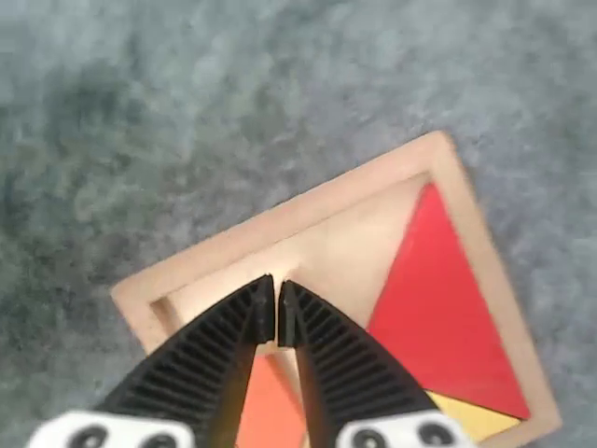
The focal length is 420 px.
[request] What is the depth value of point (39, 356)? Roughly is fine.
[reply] 0.15 metres or so.
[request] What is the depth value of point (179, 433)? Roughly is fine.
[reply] 0.07 metres or so.
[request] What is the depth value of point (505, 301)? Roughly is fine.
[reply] 0.15 metres or so.
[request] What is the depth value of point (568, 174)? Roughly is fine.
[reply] 0.15 metres or so.
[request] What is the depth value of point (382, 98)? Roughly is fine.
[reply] 0.14 metres or so.
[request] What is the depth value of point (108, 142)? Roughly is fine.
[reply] 0.14 metres or so.
